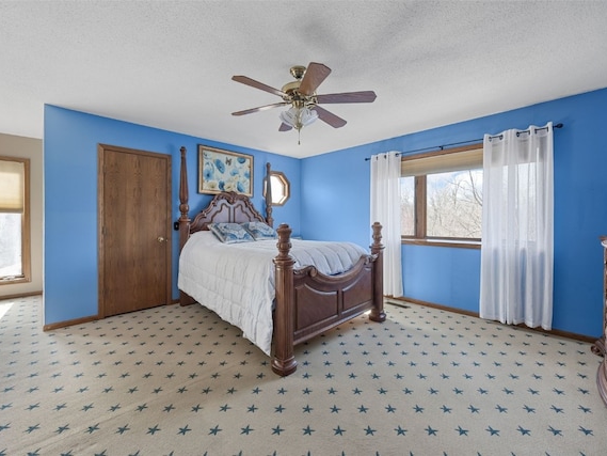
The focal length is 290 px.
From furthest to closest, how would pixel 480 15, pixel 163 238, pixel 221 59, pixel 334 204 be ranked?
pixel 334 204, pixel 163 238, pixel 221 59, pixel 480 15

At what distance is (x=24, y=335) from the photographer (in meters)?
2.92

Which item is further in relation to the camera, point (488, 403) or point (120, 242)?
point (120, 242)

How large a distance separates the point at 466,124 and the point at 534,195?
1177 mm

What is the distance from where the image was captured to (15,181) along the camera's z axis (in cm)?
418

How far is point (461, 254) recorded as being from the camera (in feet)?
11.9

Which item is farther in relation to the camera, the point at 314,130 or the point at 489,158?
the point at 314,130

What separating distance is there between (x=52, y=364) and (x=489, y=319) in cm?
435

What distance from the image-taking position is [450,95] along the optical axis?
2.80 m

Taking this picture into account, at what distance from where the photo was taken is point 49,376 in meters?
2.18

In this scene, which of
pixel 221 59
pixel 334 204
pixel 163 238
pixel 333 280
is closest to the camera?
pixel 221 59

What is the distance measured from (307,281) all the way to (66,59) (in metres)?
2.56

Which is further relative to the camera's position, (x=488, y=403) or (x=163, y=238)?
(x=163, y=238)

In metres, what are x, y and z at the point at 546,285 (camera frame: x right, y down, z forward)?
(2.49, 0.59, 2.91)

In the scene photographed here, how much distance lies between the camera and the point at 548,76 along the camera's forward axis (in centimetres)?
243

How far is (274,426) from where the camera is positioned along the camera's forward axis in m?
1.68

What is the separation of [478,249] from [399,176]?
1.39m

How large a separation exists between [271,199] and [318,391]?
365 centimetres

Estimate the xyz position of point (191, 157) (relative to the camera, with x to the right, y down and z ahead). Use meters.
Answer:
(-1.66, -1.04, 4.22)

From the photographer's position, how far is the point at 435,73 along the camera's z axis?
2.36 meters

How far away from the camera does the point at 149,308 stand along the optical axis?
386 centimetres

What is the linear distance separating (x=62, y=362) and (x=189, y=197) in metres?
2.42

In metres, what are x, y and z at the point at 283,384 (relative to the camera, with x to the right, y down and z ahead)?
(-0.15, 1.15, 2.09)
